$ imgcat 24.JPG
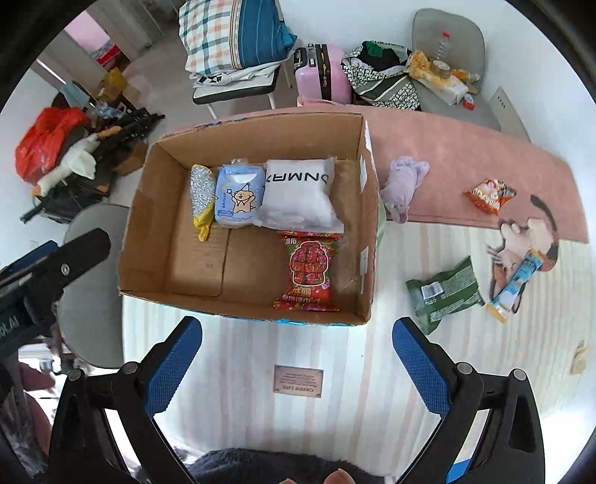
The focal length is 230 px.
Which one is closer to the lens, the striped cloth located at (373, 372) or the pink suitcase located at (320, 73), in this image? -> The striped cloth, it seems.
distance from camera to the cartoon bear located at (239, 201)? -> 33.0 cm.
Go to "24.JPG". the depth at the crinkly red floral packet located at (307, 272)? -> Roughly 28.1 cm from the viewpoint.
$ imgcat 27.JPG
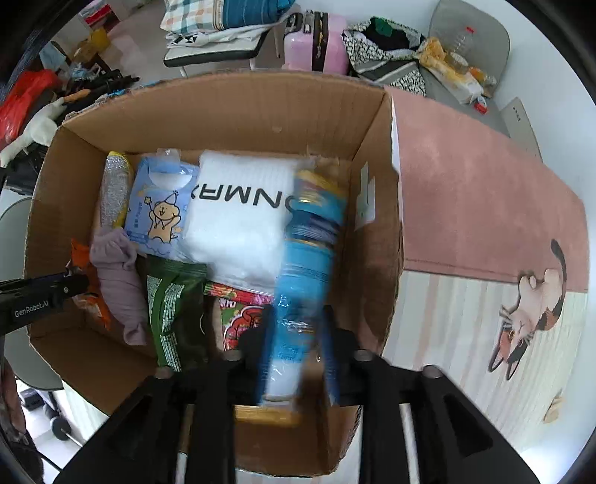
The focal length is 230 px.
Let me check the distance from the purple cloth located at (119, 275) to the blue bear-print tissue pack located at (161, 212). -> It's about 7.2 cm.
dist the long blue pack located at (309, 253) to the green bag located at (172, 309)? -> It's about 10.8 cm.
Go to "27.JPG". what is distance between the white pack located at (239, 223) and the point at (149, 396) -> It comes to 11.8 cm.
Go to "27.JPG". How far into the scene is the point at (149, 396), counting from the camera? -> 5.2 cm from the camera.
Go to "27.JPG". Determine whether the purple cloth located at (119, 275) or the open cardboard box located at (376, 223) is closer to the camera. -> That's the open cardboard box.
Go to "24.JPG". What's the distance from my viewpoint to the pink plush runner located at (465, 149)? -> It's roughly 31.5 cm from the lens.
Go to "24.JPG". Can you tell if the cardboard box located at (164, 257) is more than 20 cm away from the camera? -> Yes
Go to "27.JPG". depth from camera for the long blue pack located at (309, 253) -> It's about 13.9 cm away.
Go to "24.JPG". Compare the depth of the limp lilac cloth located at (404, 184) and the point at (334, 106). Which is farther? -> The point at (334, 106).
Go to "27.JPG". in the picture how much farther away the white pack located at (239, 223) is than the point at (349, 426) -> By about 5.0 cm.
